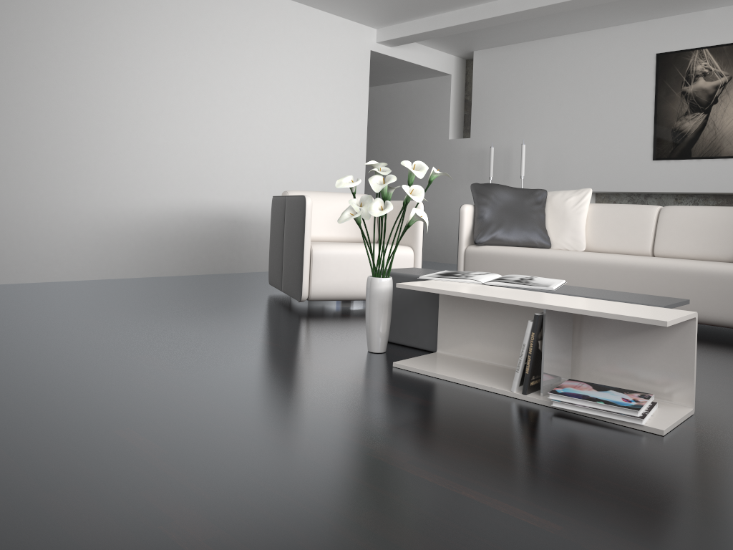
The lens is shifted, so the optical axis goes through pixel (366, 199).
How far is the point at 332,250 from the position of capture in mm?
3628

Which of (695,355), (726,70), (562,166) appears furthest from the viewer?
(562,166)

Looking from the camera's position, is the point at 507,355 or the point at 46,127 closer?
the point at 507,355

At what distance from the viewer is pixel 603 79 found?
625 cm

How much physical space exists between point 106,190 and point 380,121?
4402 mm

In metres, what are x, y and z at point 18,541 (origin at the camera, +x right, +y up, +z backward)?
(-0.59, -0.58, -1.07)

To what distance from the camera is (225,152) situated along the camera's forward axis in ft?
17.6

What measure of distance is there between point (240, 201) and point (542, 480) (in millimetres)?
4370

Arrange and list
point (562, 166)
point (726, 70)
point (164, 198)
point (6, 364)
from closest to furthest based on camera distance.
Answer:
point (6, 364) → point (164, 198) → point (726, 70) → point (562, 166)

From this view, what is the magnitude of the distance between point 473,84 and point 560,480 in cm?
631

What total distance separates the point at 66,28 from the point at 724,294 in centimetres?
445

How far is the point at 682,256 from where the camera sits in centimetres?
393

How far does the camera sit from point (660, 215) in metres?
4.11

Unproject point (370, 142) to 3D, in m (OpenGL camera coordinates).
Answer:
(0.05, 0.76, -8.49)

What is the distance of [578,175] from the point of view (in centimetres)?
640

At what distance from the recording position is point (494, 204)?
4417 millimetres

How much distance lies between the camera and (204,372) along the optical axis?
220cm

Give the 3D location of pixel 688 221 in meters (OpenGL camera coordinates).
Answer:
(2.03, -0.14, -3.97)

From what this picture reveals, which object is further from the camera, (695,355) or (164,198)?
(164,198)

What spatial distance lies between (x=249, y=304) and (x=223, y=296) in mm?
379

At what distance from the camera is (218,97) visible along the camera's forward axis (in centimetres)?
529

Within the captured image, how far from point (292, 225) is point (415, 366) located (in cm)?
165

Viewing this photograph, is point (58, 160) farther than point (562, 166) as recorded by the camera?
No
